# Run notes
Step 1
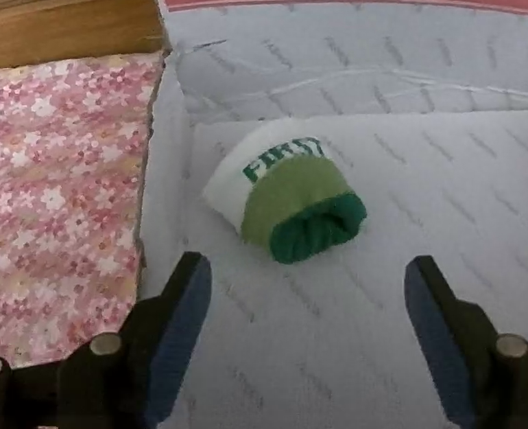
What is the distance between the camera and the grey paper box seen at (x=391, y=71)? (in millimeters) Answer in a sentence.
From the viewpoint of this photo, the grey paper box seen at (x=391, y=71) is 188 mm away.
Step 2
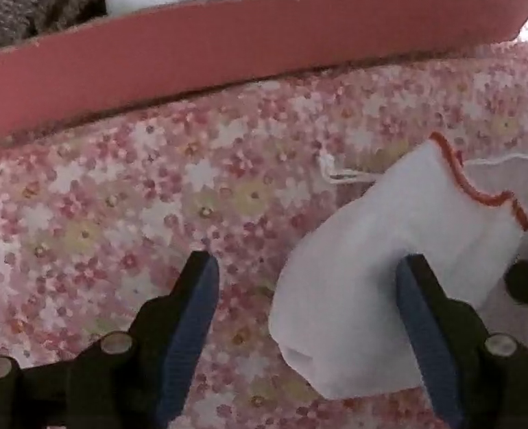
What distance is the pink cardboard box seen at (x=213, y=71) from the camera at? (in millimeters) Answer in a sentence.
Seen from the camera, the pink cardboard box seen at (x=213, y=71) lies at a depth of 141 mm.
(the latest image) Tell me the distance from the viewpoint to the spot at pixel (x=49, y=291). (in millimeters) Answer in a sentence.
The estimated depth of the spot at pixel (x=49, y=291) from the camera is 129 mm.
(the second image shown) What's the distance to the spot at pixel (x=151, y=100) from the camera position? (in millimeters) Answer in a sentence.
The spot at pixel (x=151, y=100) has a depth from the camera of 147 mm.
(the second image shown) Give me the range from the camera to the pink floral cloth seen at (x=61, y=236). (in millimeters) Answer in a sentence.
Seen from the camera, the pink floral cloth seen at (x=61, y=236) lies at a depth of 132 mm.
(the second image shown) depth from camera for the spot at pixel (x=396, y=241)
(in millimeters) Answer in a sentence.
In camera coordinates, the spot at pixel (x=396, y=241) has a depth of 118 mm.
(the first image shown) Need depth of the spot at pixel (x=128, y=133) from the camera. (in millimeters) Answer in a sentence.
The spot at pixel (x=128, y=133) lies at roughly 209 mm from the camera.
